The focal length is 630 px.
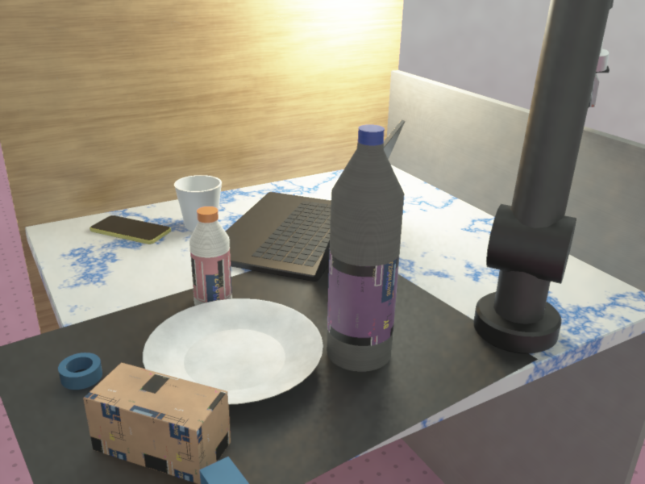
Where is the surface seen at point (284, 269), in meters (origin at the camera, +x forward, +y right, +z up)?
(1.041, -0.063, -0.045)

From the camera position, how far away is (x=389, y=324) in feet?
2.658

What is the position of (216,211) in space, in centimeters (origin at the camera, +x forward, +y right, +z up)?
(89.9, -15.1, 4.3)

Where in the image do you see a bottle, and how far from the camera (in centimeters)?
(210, 258), 90.4 centimeters

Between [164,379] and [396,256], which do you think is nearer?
[164,379]

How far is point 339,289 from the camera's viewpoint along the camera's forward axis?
78.2 centimetres

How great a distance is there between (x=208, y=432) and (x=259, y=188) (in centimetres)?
81.9

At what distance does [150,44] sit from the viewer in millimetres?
1179

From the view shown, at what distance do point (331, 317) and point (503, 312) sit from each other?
247mm

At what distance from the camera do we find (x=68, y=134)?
3.831 ft

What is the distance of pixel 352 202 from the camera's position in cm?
72.3

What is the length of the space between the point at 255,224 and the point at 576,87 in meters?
0.633

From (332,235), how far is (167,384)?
256 millimetres

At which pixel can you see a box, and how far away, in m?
[158,421], 0.629 m

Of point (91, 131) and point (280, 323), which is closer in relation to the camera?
point (280, 323)

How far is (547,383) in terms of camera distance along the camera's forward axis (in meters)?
1.249

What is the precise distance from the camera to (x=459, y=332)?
905 millimetres

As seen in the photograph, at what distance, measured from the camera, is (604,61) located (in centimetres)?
98.2

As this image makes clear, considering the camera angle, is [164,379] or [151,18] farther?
[151,18]
